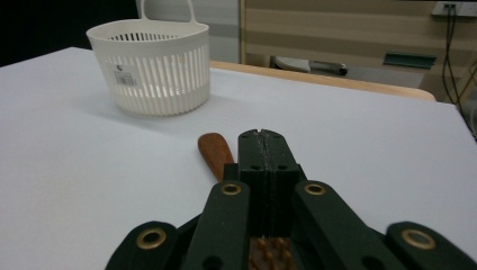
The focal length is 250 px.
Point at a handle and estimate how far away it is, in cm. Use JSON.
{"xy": [214, 149], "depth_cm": 24.5}
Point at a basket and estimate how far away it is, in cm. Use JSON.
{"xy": [151, 53], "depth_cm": 27.4}
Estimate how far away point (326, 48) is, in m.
1.347
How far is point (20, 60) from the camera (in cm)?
123.1
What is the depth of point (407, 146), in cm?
26.9
